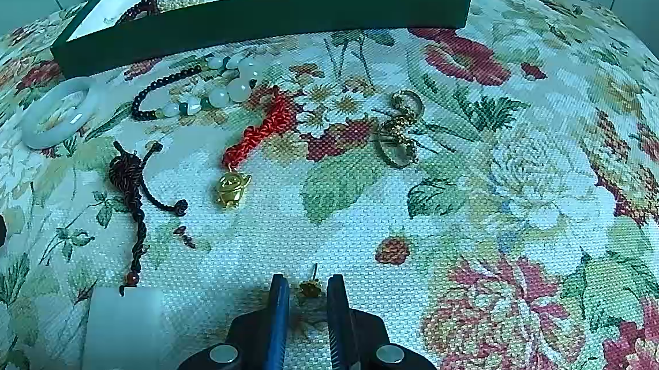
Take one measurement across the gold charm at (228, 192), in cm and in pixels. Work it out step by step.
Actual size ≈ 1.7 cm
Opposite edges: (222, 205), (238, 172)
Size in the image = √((238 - 222)² + (205 - 172)²) = 37 px
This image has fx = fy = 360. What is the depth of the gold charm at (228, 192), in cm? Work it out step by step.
Distance = focal length × actual size / size in the image = 360 × 1.7 / 37 = 16.5 cm
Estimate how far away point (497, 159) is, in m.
0.164
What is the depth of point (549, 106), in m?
0.188
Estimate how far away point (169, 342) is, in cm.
12.1
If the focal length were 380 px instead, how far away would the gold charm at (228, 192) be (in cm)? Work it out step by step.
Distance = focal length × actual size / size in the image = 380 × 1.7 / 37 = 17.5 cm
